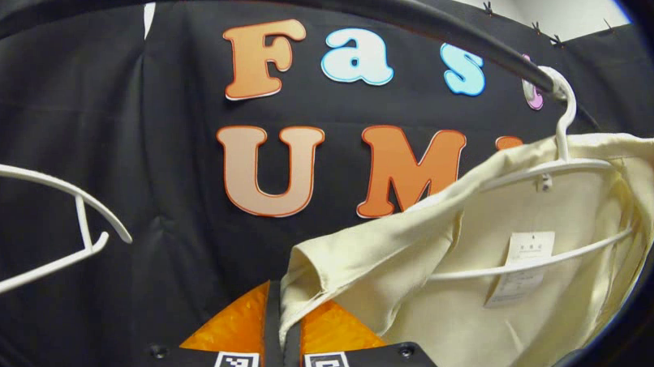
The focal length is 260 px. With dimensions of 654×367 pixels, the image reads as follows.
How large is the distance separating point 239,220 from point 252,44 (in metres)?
0.67

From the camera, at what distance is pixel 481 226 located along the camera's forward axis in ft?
0.65

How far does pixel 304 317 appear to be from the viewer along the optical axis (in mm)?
108

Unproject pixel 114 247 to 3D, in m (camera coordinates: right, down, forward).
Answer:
(-0.593, 0.230, 0.541)

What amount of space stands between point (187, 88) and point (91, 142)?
412mm

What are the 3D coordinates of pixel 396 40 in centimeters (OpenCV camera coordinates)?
(26.3, -54.5, 74.5)

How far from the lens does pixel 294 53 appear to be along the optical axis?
74.3cm

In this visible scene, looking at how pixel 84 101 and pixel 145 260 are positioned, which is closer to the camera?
pixel 84 101

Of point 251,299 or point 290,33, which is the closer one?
point 251,299

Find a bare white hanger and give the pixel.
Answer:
(7, 172)

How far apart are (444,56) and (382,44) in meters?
0.23

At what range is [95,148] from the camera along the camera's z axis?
19.30 inches

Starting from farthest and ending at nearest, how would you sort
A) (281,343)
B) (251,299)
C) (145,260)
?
(145,260) → (251,299) → (281,343)

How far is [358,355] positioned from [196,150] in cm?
85.2

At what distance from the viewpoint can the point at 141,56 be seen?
2.154 ft

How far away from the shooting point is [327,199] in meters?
0.78

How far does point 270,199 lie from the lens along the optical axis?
0.77 meters

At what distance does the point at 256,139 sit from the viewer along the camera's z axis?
29.27 inches
